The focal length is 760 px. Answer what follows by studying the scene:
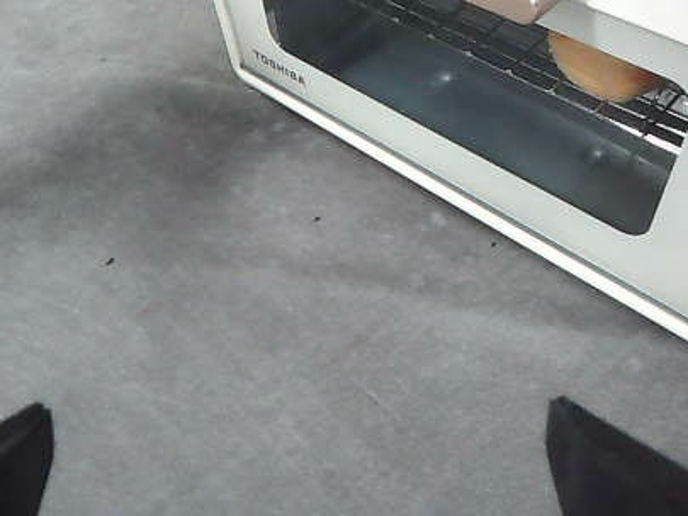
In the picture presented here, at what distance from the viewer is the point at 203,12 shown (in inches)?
22.40

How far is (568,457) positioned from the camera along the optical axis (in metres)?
0.114

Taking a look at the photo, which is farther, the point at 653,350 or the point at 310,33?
the point at 310,33

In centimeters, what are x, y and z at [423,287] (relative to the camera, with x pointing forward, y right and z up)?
(41.4, 4.3, -1.6)

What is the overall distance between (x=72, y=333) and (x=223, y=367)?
92mm

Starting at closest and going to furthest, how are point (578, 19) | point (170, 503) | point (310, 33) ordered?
1. point (578, 19)
2. point (170, 503)
3. point (310, 33)

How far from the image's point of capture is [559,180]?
35.6cm

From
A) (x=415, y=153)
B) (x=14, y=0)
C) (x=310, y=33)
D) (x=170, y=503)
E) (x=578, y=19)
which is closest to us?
(x=578, y=19)

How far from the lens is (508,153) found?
1.248ft

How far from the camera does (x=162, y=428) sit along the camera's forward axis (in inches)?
15.05

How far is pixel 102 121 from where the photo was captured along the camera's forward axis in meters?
0.513

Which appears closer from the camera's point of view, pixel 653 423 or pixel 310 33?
pixel 653 423

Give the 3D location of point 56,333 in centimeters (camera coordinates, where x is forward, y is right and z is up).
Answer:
(42.0, -16.0, -4.2)

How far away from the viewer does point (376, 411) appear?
1.238 feet

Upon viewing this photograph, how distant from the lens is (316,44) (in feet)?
1.544

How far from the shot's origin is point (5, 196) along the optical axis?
1.588 feet

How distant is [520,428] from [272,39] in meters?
0.256

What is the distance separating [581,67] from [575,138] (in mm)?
94

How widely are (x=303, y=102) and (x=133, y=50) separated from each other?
0.164 metres

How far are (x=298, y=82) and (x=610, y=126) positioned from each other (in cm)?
17.9

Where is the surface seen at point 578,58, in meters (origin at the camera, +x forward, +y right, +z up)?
(0.317, 0.095, 0.081)

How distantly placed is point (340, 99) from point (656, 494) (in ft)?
1.209

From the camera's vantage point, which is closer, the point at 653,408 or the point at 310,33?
the point at 653,408
